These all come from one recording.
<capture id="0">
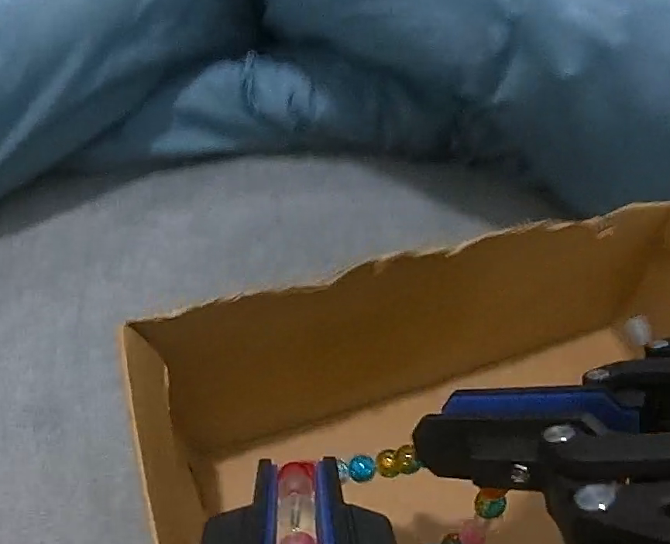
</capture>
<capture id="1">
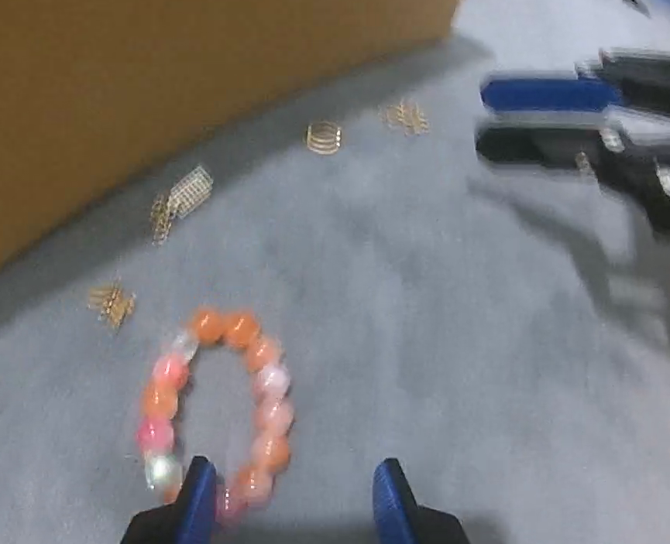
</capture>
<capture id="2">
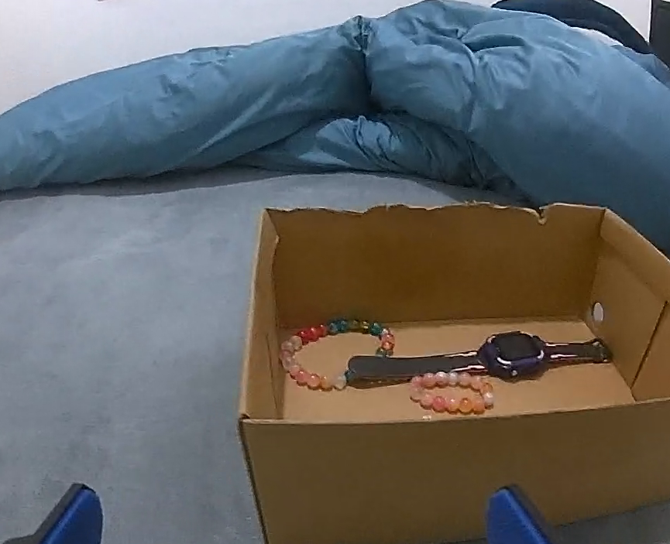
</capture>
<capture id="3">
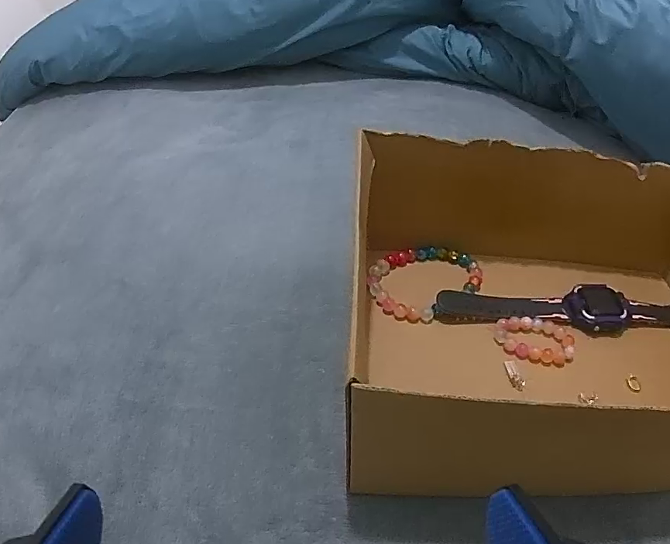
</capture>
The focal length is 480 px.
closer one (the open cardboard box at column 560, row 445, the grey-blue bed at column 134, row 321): open cardboard box
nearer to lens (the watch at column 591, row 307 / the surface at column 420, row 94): watch at column 591, row 307
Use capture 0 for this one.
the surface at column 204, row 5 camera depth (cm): 35
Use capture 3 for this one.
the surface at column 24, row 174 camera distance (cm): 55
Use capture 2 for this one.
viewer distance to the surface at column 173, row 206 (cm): 68
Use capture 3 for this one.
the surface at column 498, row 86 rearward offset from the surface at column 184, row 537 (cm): 42
